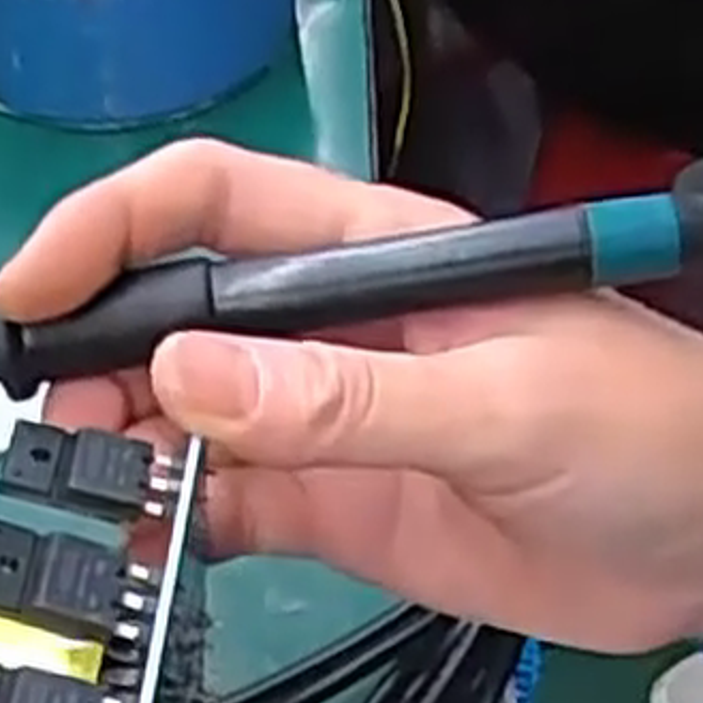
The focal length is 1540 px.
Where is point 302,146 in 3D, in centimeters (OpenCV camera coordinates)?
(-1.8, -7.4, 56.5)

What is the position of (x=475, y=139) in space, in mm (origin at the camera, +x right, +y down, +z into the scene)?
(116, -202, 1520)

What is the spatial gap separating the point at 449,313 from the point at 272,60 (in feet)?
0.977

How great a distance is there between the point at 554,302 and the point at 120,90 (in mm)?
279

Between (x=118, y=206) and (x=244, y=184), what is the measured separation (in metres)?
0.024

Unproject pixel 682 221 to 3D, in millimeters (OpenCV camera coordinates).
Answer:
(52, -21, 256)

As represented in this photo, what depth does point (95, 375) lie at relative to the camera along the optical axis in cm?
26.4

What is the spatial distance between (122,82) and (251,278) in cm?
26.0

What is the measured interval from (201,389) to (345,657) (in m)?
0.132

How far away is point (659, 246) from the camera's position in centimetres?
25.7

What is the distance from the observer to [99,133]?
20.32 inches

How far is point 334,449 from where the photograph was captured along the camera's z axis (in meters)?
0.243

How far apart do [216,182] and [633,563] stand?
9.5 cm

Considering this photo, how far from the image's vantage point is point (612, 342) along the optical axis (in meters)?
0.259

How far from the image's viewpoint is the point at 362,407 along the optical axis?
0.787ft

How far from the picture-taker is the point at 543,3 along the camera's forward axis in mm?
1063

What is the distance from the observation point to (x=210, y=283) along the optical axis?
26.2 cm

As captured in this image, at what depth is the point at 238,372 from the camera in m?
0.239
